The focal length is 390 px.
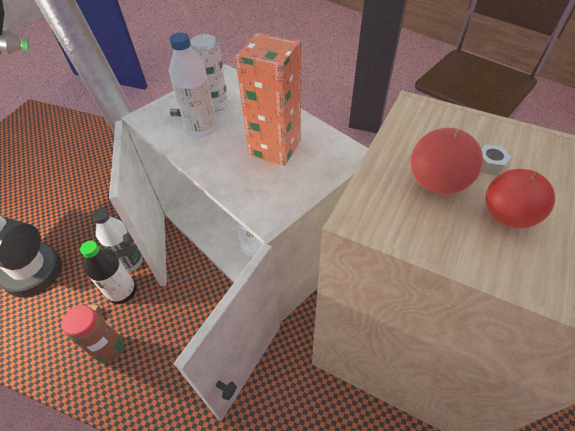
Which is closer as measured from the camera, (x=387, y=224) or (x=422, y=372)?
(x=387, y=224)

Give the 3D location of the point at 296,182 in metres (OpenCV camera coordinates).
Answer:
(0.015, -0.056, 0.660)

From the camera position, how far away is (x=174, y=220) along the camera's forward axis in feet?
3.253

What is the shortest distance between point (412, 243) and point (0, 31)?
113.2 cm

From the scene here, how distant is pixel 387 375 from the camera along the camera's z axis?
0.632m

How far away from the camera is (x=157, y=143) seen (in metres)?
0.728

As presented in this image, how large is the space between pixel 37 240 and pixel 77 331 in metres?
0.283

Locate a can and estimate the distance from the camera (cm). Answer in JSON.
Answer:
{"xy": [213, 67], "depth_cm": 70.9}

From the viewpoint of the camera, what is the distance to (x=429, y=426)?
0.706 metres

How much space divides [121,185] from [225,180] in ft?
0.605

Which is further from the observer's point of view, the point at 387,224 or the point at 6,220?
the point at 6,220

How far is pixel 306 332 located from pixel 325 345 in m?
0.154

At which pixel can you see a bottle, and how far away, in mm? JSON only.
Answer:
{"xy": [191, 88], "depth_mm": 653}

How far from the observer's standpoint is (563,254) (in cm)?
39.3

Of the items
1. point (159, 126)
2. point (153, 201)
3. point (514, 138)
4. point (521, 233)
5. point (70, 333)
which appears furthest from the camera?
point (153, 201)

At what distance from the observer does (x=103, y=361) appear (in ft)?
2.545

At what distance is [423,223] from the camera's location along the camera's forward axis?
1.380 ft

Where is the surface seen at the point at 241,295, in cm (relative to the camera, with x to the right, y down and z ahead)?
(-6.4, 11.3, 55.3)

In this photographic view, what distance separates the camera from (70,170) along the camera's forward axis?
1129 mm
